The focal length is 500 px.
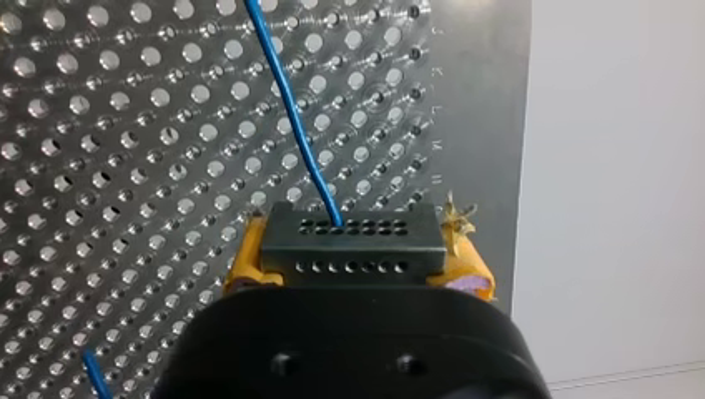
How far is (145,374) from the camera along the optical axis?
35.8 cm

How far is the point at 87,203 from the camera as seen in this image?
30.3 centimetres

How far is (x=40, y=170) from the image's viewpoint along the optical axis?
0.292 metres

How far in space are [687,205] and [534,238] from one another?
0.353 meters

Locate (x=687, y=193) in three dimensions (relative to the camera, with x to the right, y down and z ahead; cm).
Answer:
(74.0, -4.4, 111.7)

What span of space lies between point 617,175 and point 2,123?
1.104 metres

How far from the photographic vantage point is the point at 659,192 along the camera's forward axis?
1105mm

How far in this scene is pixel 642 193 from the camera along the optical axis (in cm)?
110.2

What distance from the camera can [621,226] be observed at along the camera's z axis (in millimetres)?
1132

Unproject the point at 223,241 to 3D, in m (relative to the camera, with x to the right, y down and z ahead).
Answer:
(-0.084, 0.018, 0.319)

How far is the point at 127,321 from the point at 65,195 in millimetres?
96

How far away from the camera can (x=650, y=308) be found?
1233mm

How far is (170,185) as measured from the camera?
0.301 metres

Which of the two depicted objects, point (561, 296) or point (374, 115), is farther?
point (561, 296)

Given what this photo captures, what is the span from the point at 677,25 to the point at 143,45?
38.02 inches

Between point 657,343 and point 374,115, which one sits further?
point 657,343

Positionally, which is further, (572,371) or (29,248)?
(572,371)
